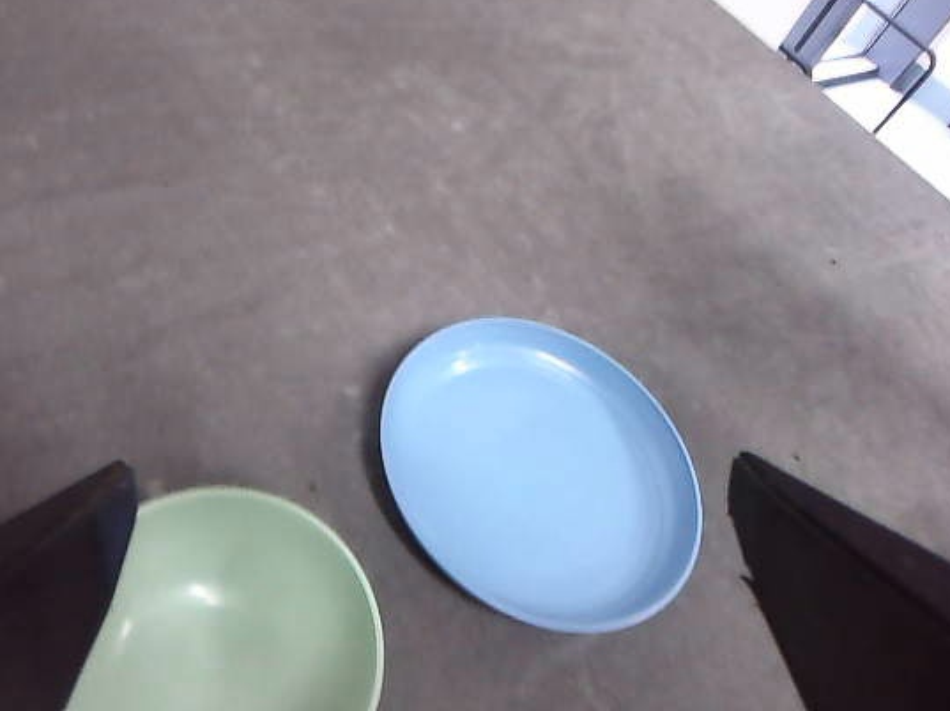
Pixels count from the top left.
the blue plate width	20 centimetres
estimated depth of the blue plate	48 centimetres
